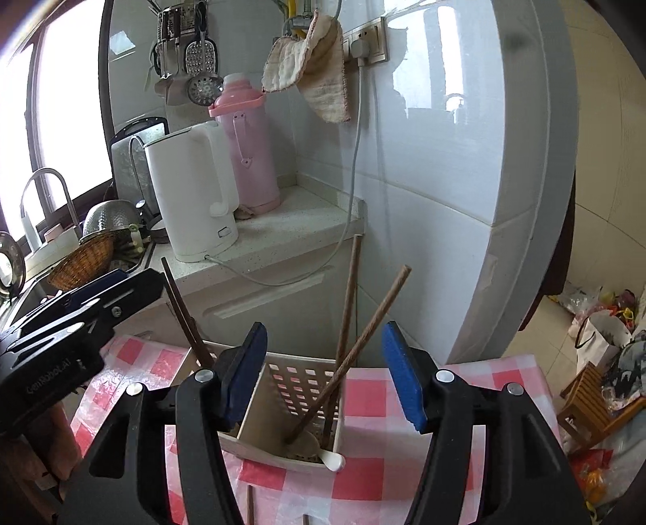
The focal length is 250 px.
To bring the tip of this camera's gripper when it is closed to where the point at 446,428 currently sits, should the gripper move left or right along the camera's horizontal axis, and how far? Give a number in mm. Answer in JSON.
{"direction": "right", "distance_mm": 33}

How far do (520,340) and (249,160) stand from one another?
93.1cm

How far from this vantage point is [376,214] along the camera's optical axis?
0.482 m

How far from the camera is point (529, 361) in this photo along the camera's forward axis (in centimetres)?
28.6

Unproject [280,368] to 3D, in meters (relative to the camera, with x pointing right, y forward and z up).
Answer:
(-0.039, 0.206, -0.090)

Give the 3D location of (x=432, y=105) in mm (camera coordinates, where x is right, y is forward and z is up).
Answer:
(145, 261, 218)

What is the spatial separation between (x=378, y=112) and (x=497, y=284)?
1.167ft

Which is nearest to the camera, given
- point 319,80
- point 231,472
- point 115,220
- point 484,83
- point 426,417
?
point 426,417

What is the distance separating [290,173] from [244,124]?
0.328 m

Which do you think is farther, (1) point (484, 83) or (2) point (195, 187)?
(2) point (195, 187)

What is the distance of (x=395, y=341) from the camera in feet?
0.335

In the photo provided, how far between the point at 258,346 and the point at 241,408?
33mm

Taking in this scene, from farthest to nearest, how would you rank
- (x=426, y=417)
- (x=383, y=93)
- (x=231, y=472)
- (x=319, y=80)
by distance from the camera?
1. (x=319, y=80)
2. (x=383, y=93)
3. (x=231, y=472)
4. (x=426, y=417)

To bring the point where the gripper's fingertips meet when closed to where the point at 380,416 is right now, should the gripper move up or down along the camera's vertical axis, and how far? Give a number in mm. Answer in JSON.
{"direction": "down", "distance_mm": 155}

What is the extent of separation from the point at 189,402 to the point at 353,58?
19.46 inches

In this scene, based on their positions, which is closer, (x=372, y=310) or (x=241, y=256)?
(x=241, y=256)

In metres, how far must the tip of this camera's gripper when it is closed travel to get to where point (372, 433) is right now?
0.217

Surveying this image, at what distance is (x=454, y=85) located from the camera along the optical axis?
0.215 m

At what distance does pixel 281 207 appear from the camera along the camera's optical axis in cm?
62.7

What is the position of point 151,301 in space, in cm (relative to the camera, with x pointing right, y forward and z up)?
(-9.8, 11.6, -2.0)

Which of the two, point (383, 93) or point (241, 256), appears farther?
point (241, 256)

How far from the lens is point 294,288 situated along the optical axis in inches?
22.47

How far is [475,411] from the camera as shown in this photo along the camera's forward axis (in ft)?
0.198

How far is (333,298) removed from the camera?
64.2cm

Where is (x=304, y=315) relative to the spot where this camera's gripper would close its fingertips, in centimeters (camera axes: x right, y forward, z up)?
(-5.2, 49.4, -8.6)

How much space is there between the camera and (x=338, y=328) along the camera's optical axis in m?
0.716

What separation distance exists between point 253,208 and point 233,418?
1.894ft
